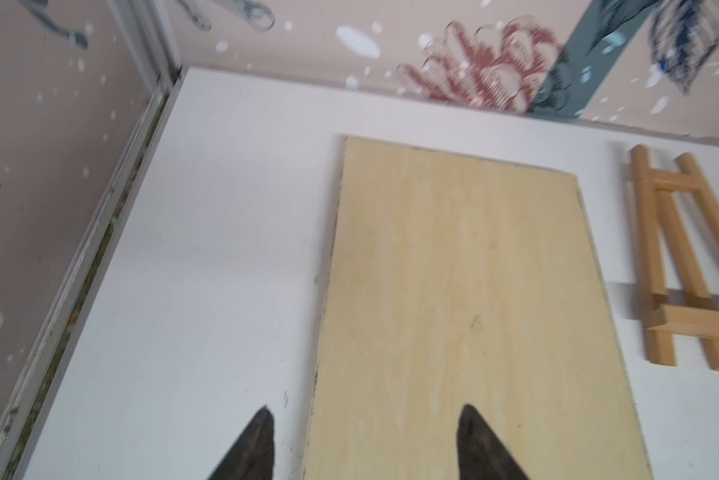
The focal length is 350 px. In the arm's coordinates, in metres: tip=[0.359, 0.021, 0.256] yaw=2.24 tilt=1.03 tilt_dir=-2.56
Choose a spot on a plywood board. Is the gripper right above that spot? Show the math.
Plywood board: pixel (466, 314)
Where the gripper would land: (324, 444)
Gap right in the picture: about 0.132 m
Gap up in the picture: about 0.104 m
Picture right, in the arm's axes = (cos(yaw), sin(yaw)) = (cos(2.24), sin(2.24)) = (-0.620, 0.784)
Picture up, in the arm's axes = (-sin(yaw), cos(yaw)) = (-0.784, -0.620)
Move = gap right * picture right + gap up * picture up = 0.132 * (-0.620, 0.784) + 0.104 * (-0.784, -0.620) = (-0.163, 0.039) m
Target = tip + move = (0.359, 0.021) + (-0.163, 0.039) = (0.196, 0.060) m
Length of the move = sqrt((-0.163)^2 + 0.039^2) = 0.168 m
Lined up (within 0.02 m)? 0.168 >= 0.02, so no
